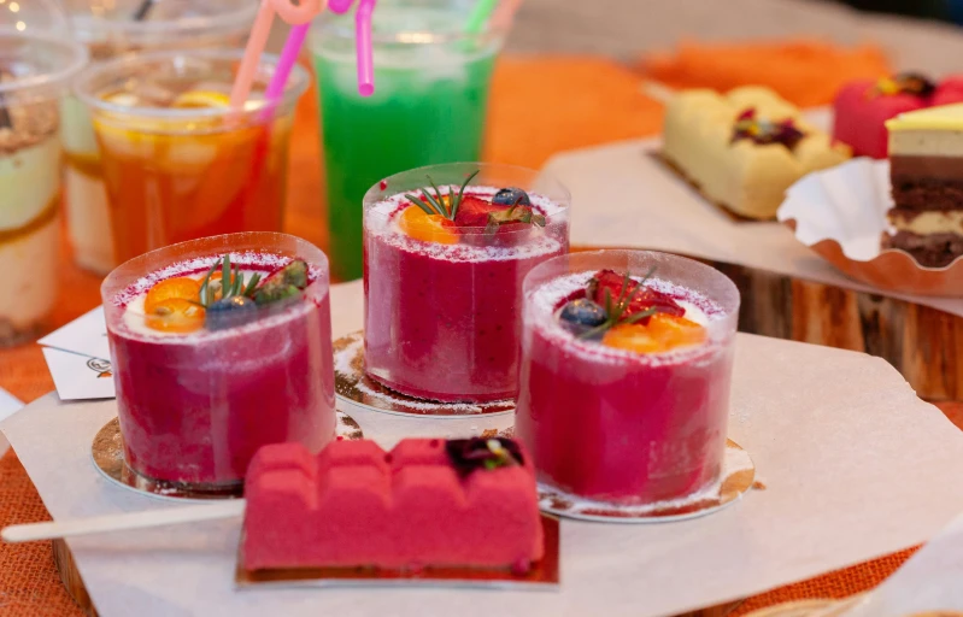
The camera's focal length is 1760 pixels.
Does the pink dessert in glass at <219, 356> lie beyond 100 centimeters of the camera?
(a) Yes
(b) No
(b)
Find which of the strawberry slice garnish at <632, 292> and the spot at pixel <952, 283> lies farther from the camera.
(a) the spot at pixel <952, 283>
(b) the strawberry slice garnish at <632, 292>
(a)
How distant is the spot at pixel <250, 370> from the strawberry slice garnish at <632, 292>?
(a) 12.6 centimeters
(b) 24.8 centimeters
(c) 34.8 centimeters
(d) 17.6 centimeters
(a)
